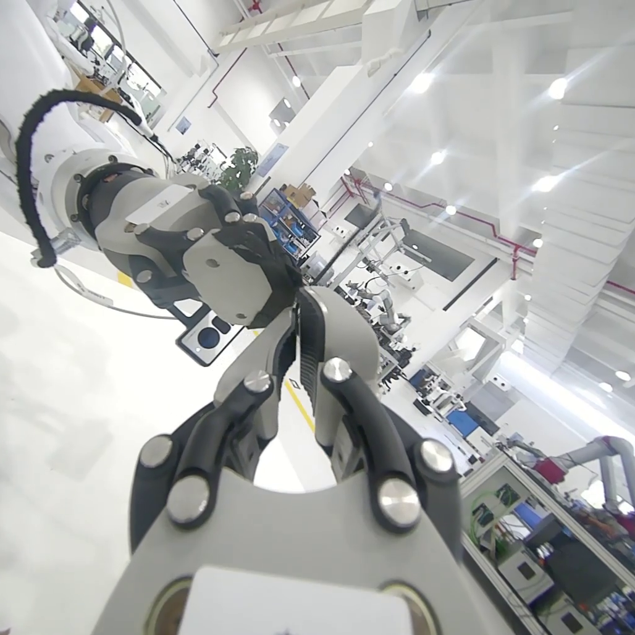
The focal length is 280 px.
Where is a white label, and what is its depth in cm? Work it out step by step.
Position in the image: (235, 610)
Edges: (185, 609), (407, 609)
Size in the image = 407 - 185 = 222 px
True size ≈ 3.5 cm
Depth = focal length * true size / size in the image = 280 * 3.5 / 222 = 4.4 cm
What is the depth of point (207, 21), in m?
6.58
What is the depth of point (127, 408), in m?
0.35
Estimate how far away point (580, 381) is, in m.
6.34
